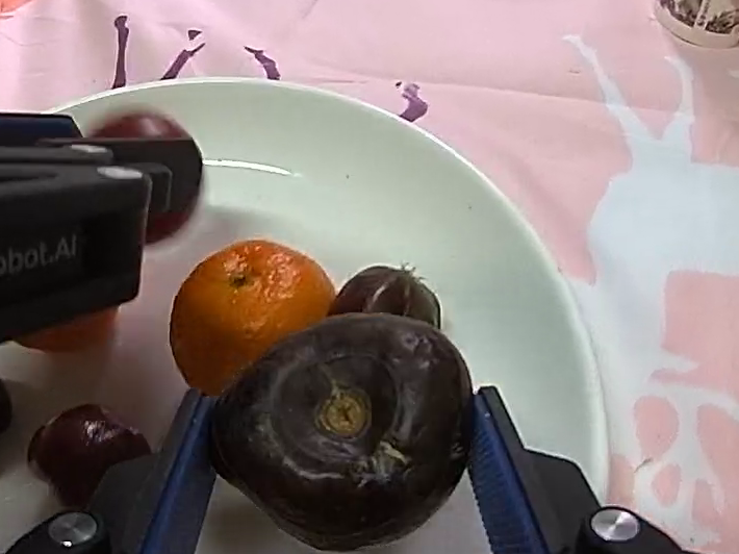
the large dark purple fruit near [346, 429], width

about 0.045 m

